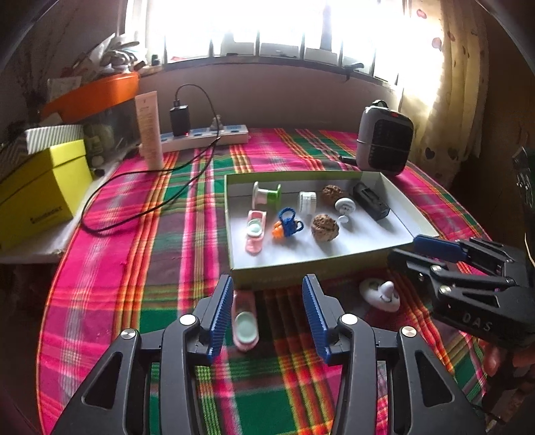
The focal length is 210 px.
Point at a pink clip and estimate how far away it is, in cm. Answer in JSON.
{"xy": [257, 218], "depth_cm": 21.8}
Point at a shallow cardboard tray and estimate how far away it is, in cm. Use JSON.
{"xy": [363, 243], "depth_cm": 22.1}
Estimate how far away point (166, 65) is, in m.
0.410
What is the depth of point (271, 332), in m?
0.148
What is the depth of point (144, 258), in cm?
19.0
